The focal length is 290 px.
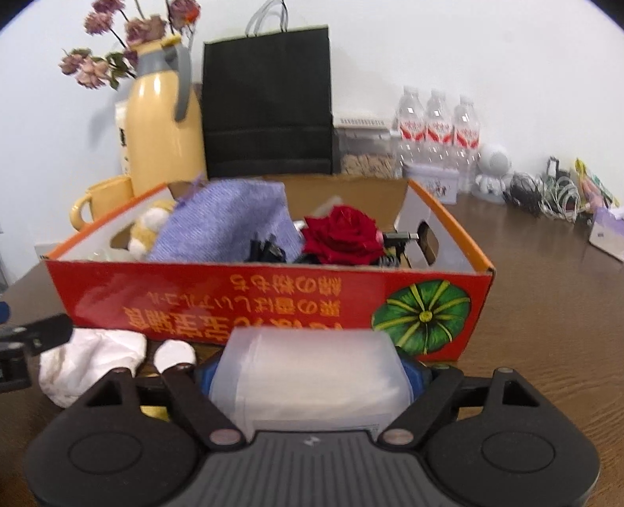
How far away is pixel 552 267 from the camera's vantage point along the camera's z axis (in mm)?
294

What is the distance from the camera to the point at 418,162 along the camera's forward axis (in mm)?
542

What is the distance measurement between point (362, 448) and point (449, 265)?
176mm

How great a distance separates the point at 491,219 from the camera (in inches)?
17.65

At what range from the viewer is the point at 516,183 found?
54.3 cm

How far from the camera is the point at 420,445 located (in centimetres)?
5.1

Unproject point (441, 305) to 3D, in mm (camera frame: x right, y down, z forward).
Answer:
(72, 27, 150)

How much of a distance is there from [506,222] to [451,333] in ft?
1.317

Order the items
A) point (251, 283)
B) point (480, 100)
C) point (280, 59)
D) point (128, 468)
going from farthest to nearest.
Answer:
point (480, 100)
point (280, 59)
point (251, 283)
point (128, 468)

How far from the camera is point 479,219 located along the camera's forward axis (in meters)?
0.439

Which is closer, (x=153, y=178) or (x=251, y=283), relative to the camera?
(x=251, y=283)

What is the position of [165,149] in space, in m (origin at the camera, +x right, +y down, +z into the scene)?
(-0.228, -0.168, 0.403)

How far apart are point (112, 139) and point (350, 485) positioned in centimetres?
90.2

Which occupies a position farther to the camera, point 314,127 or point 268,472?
point 314,127

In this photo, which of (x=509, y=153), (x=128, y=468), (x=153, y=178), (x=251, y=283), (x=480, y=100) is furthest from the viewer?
(x=509, y=153)

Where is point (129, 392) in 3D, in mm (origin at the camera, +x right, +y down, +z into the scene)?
(-52, 38, 65)

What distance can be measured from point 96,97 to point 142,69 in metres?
0.431

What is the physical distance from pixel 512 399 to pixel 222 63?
0.622 m

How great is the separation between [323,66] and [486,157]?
0.381 meters

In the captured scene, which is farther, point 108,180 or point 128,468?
point 108,180

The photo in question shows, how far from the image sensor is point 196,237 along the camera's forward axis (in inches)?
7.42

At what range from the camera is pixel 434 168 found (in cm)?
49.5

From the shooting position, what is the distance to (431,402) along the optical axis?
0.066 meters
